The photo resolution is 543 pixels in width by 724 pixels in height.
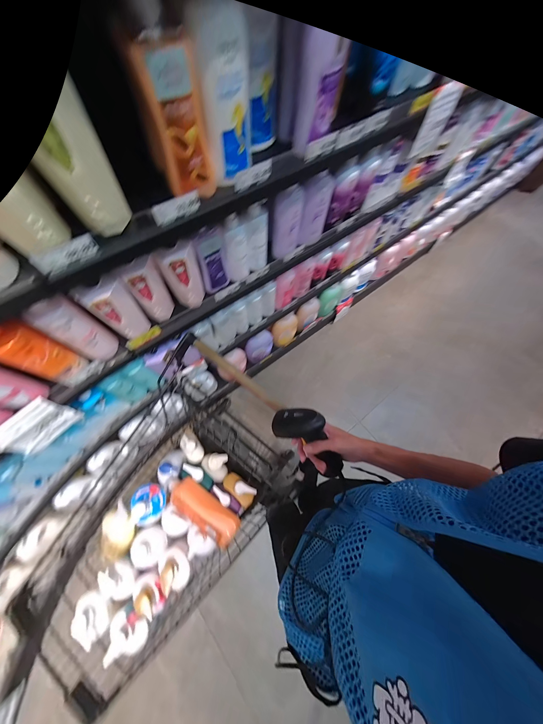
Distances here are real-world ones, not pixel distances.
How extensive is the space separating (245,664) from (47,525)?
3.388 ft

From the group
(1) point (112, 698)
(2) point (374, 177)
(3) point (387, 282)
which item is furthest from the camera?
(3) point (387, 282)

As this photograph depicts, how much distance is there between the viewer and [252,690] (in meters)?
0.989

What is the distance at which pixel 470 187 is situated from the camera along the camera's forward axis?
1.734 metres

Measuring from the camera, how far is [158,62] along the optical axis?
0.304 meters

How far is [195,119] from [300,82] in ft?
0.796

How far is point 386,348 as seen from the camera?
163.2cm

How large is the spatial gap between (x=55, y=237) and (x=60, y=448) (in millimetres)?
701

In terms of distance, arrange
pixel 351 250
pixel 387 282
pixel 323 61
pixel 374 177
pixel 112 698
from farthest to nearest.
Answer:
1. pixel 387 282
2. pixel 351 250
3. pixel 374 177
4. pixel 112 698
5. pixel 323 61

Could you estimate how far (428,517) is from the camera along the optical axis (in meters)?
0.226

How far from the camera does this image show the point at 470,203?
2006mm

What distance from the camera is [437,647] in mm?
165

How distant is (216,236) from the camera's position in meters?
0.606

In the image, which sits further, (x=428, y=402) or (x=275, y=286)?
(x=428, y=402)

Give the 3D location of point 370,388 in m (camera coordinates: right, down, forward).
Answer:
(0.676, 0.179, 1.588)

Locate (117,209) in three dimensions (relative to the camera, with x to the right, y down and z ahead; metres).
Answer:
(-0.277, -0.273, 0.417)

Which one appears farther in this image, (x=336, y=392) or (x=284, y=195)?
(x=336, y=392)

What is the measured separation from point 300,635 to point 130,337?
720mm

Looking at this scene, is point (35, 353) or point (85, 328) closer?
point (35, 353)

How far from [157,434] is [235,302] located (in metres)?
1.016

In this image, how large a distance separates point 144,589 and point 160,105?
996 mm

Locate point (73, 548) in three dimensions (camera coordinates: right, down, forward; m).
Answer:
(-0.929, 0.875, 1.091)

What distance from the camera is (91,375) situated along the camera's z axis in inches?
24.80
